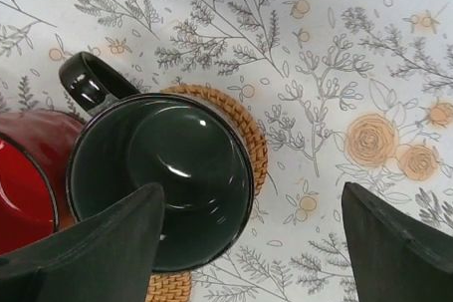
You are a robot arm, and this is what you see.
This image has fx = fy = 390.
Q: If the robot picked up the dark green cup @ (172, 141), which way would it have to carry it in the image to reach the woven rattan coaster @ (168, 291), down or up?
A. up B. down
A: B
Q: Is the straight-line distance between the gripper's fingertips and the red cup @ (2, 161) at most 400 millimeters?
A. Yes B. No
A: A
Q: In the frame, is the woven rattan coaster @ (168, 291) to the right or to the left of the red cup @ (2, 161)?
A. right B. left
A: A
